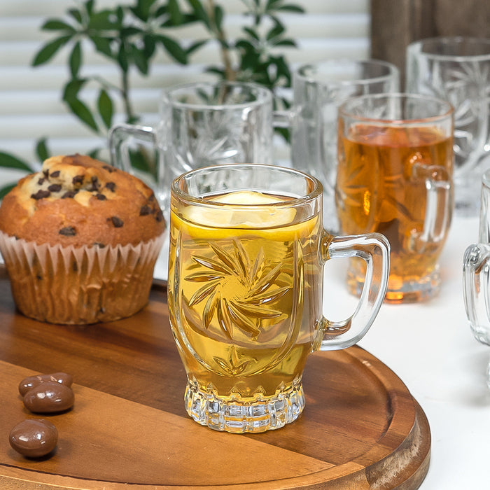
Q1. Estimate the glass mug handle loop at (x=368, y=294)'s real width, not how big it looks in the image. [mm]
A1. 29 mm.

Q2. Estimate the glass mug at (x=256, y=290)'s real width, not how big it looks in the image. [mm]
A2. 86 mm.

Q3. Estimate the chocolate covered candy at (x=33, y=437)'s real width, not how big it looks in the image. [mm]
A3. 15 mm.

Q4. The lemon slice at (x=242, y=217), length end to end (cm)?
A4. 5.3 cm.

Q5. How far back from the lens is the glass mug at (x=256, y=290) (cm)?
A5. 50.0 cm.

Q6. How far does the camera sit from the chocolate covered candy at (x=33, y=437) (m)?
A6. 0.495 m.

